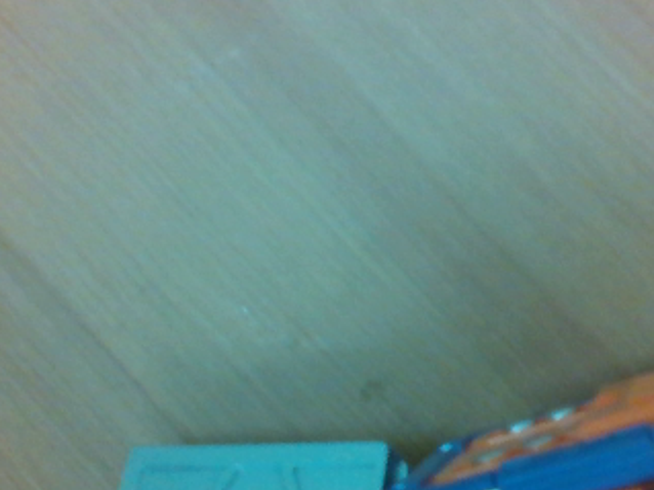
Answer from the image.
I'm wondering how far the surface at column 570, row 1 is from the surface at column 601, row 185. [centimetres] 2.7cm
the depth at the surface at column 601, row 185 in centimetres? 18.0cm
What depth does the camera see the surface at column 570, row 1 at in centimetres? 17.9cm
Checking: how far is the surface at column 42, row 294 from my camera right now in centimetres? 20.0cm
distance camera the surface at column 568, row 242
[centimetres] 18.1cm
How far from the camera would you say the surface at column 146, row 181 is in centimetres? 19.6cm
